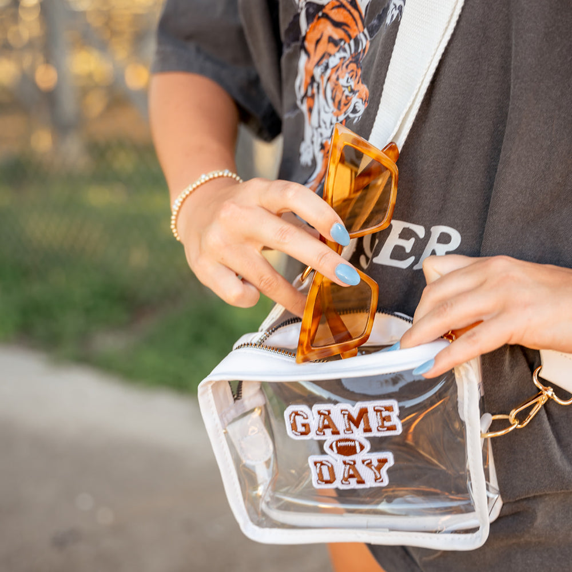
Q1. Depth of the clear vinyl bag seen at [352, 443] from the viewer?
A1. 60.6 cm

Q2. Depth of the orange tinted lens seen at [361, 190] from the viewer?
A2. 57.9 cm

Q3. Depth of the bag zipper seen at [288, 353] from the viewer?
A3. 61.2 cm

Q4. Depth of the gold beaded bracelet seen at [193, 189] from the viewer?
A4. 70.7 cm

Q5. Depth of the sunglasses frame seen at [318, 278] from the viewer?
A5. 57.5 cm

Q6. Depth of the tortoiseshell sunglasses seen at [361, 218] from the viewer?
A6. 58.3 cm

